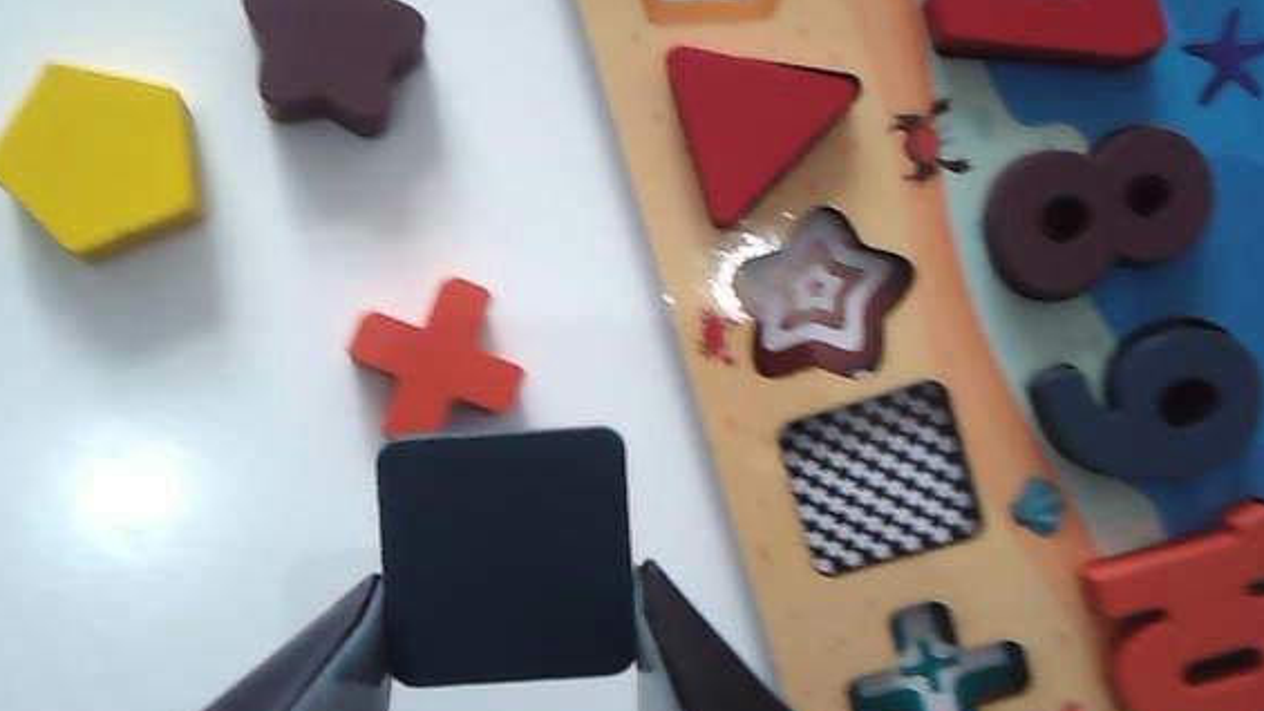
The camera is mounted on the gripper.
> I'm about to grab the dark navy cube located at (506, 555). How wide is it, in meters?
0.028 m
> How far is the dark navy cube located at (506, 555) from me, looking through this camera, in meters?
0.114 m
